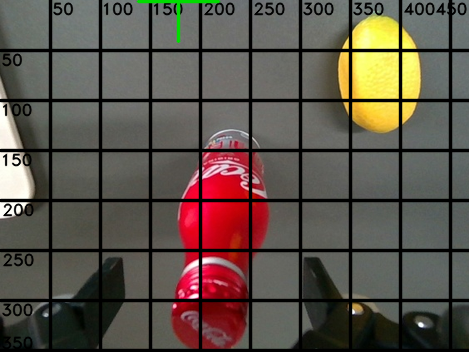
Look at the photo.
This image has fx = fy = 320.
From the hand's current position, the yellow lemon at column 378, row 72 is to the right.
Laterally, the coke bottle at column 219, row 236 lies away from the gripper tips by 0.6 centimeters right.
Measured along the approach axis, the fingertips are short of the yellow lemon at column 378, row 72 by 7.4 centimeters.
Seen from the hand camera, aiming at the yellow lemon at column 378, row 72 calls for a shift up.
